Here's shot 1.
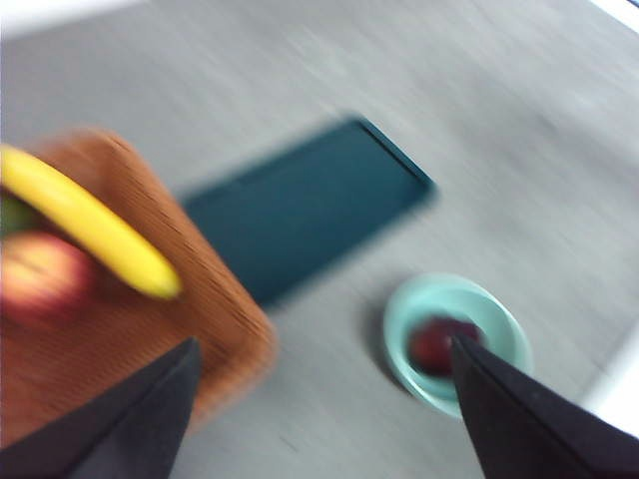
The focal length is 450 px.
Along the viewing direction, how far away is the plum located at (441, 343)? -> Around 38.3 centimeters.
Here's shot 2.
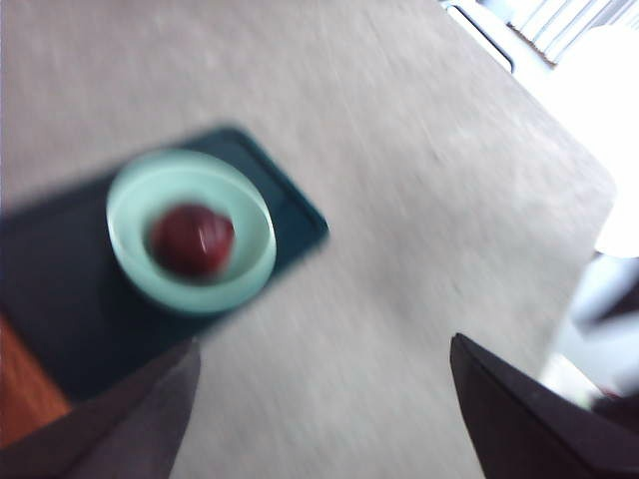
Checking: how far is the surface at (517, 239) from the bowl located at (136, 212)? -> Around 47.4 centimeters.
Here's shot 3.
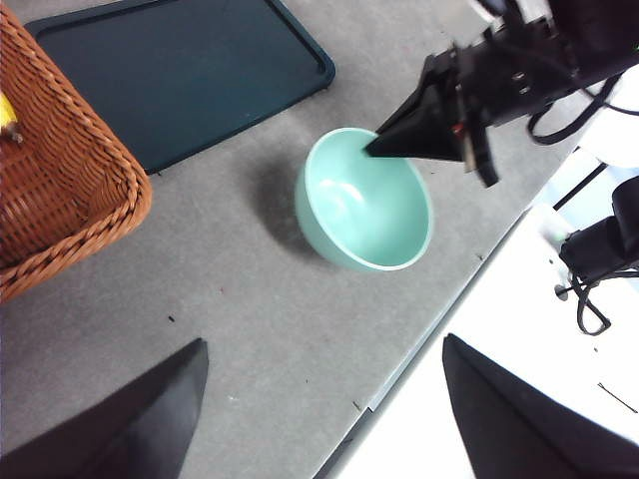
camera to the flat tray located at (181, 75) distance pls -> Estimated at 42.1 centimeters.
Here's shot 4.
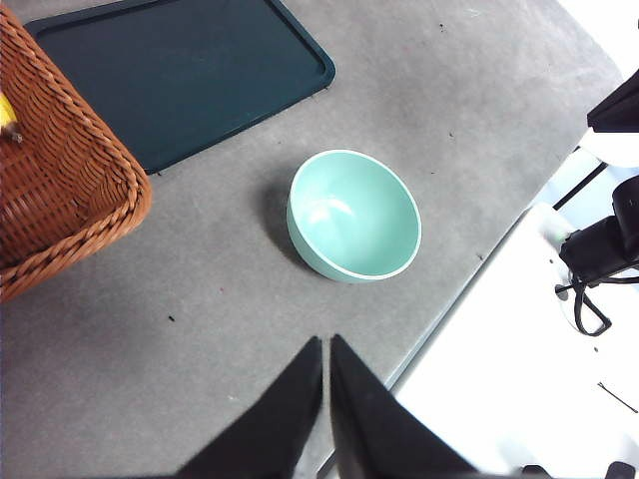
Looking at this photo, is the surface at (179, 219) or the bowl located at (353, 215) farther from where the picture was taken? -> My answer is the bowl located at (353, 215).
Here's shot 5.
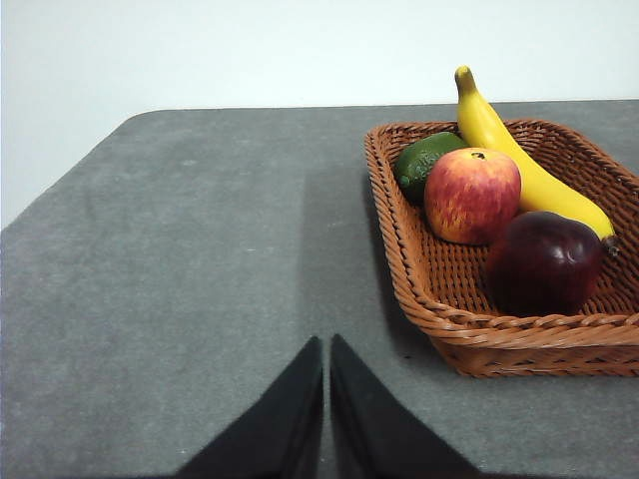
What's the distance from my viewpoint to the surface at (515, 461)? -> The depth is 21.9 centimeters.
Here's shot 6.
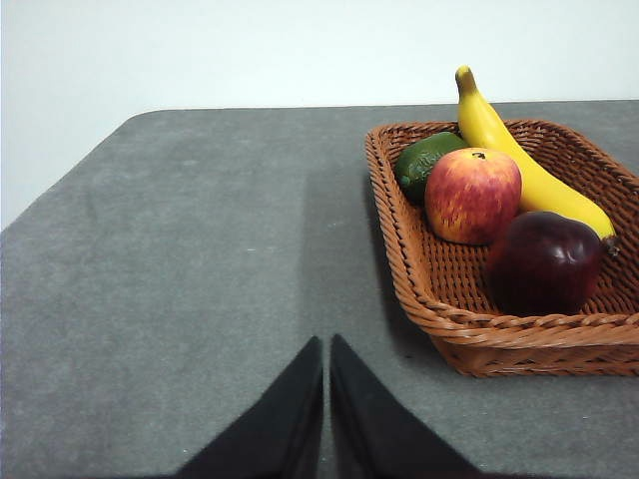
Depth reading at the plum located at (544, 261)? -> About 24.9 centimeters.
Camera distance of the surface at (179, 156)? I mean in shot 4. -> It's 38.5 centimeters away.
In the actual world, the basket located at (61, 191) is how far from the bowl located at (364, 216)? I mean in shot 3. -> I'd say 24.6 centimeters.
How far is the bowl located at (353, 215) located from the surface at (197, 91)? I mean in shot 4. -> About 18.5 centimeters.
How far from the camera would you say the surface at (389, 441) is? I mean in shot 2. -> It's 38.4 centimeters away.
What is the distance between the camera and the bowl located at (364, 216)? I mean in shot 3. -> Roughly 42.4 centimeters.
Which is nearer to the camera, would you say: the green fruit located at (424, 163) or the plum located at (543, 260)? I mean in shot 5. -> The plum is closest.
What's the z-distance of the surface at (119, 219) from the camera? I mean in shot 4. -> I'd say 28.3 centimeters.
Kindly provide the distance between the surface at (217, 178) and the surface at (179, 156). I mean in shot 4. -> Close to 3.6 centimeters.
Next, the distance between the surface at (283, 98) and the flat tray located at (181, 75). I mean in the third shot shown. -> Somewhere around 9.9 centimeters.
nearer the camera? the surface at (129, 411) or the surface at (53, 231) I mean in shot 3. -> The surface at (129, 411) is closer to the camera.
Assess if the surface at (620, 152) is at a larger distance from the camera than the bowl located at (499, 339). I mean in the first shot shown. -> yes
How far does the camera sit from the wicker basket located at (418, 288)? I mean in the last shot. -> It's about 22.8 centimeters away.
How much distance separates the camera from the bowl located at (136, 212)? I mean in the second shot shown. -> Roughly 35.5 centimeters.
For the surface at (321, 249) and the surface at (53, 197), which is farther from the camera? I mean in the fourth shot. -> The farther one is the surface at (321, 249).
